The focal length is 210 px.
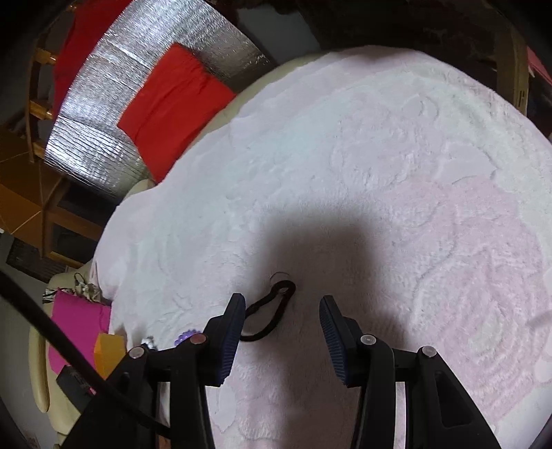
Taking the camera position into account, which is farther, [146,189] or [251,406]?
[146,189]

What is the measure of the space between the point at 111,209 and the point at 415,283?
124.2 cm

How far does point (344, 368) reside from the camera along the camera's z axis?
0.068 m

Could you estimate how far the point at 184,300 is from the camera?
233 mm

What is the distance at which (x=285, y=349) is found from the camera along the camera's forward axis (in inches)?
5.76

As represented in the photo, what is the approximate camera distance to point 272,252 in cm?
18.3

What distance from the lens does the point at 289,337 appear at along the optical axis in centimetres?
14.9

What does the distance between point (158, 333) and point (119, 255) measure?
1.377 ft

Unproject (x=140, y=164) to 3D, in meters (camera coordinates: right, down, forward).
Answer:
(-0.657, -0.377, 0.796)

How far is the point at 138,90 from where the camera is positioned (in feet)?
1.694

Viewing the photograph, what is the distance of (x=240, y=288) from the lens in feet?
0.624

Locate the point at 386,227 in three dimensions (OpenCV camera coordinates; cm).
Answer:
(7.3, -1.2, 13.2)

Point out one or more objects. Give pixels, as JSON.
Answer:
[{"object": "black hair tie", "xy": [269, 314]}]

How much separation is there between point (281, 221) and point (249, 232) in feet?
0.120

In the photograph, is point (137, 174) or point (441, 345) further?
point (137, 174)

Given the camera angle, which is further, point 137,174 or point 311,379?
point 137,174

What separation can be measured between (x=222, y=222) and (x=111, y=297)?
2.315 feet

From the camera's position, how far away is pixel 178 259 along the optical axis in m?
0.272
